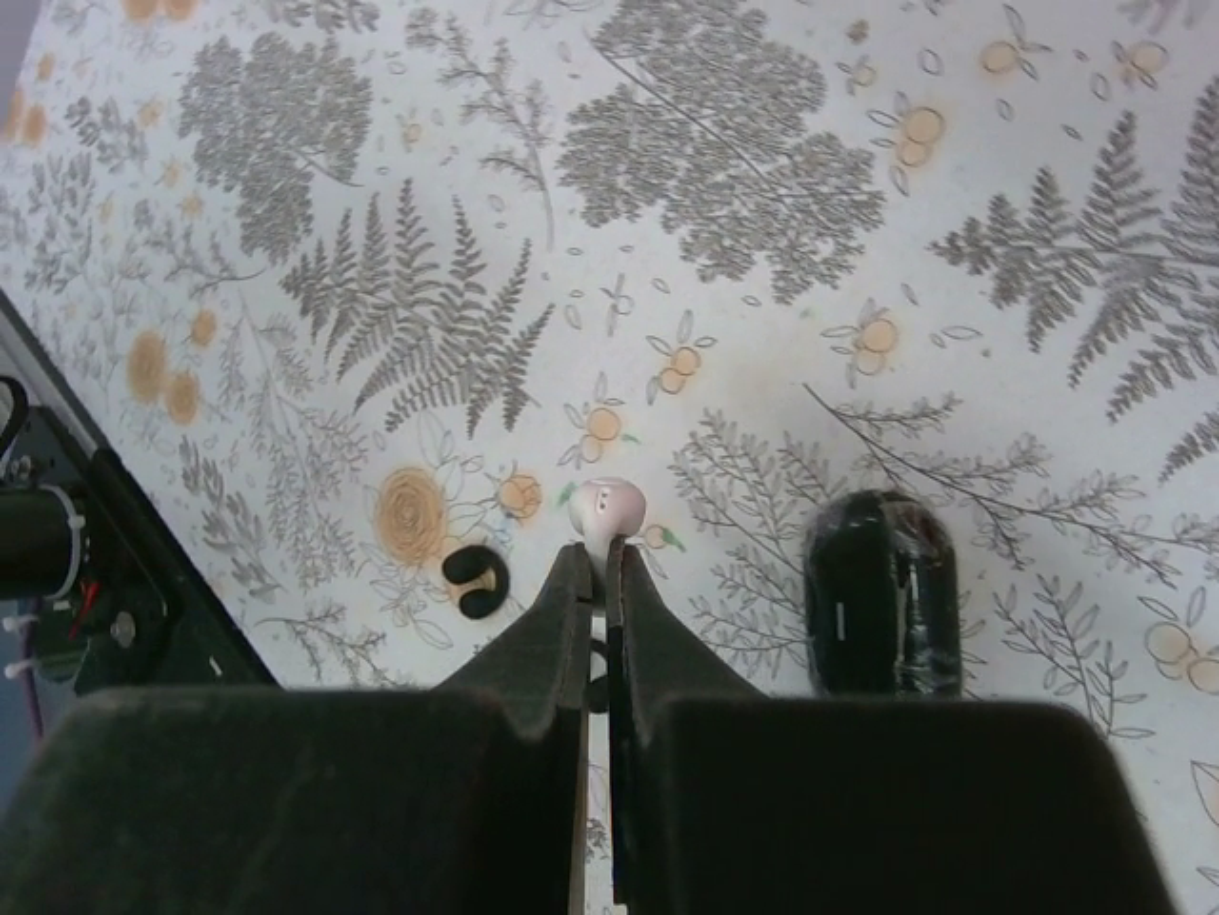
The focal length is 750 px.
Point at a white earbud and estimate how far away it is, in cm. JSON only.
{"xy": [606, 509], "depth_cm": 14.6}
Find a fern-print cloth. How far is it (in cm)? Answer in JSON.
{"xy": [378, 271], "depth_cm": 32.0}
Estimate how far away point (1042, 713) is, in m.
0.034
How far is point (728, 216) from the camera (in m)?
0.240
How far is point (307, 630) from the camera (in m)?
0.337
